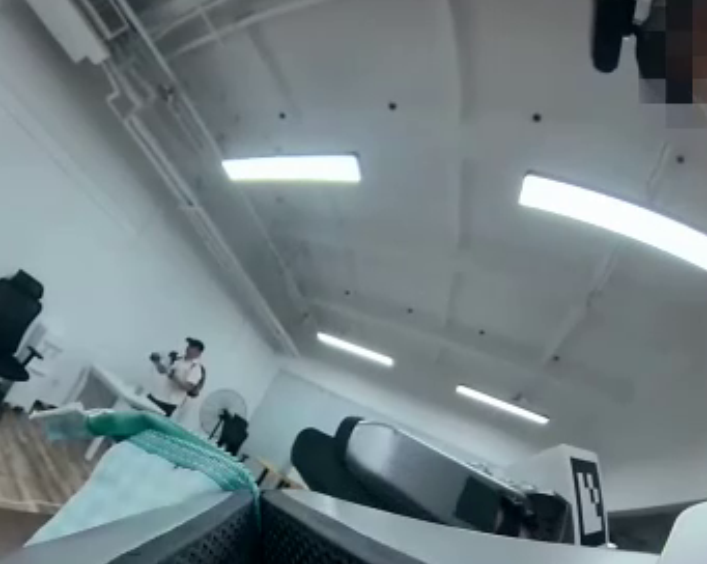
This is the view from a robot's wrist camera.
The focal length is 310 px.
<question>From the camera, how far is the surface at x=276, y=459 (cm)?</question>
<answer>Approx. 472.5 centimeters</answer>
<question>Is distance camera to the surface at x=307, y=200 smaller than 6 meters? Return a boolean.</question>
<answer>True</answer>
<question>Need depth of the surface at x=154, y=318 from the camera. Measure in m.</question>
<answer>Approx. 3.290 meters</answer>
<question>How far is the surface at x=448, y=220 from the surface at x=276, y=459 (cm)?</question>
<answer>Approx. 447.1 centimeters</answer>
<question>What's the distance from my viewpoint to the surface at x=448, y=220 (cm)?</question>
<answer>Approx. 333.2 centimeters</answer>
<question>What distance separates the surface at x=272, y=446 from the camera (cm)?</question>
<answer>Approx. 487.3 centimeters</answer>
